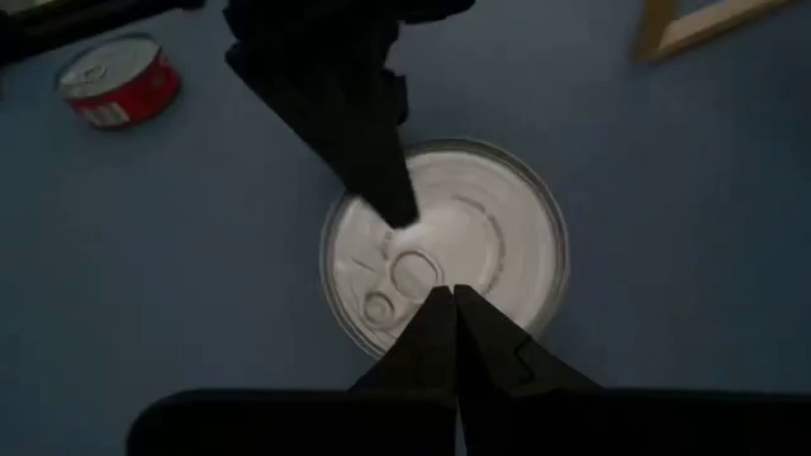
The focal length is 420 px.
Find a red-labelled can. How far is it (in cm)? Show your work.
Location: (121, 79)
Endpoints: (77, 112), (165, 55)
Size in pixels = sqrt((165 - 77)^2 + (112 - 55)^2) = 105 px
True size ≈ 7.8 cm
Distance from the camera = focal length * true size / size in pixels = 420 * 7.8 / 105 = 31.2 cm
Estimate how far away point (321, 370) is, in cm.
19.9
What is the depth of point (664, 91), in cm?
26.7
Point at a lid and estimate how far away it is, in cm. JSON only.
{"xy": [437, 209], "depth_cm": 14.3}
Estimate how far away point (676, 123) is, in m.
0.25
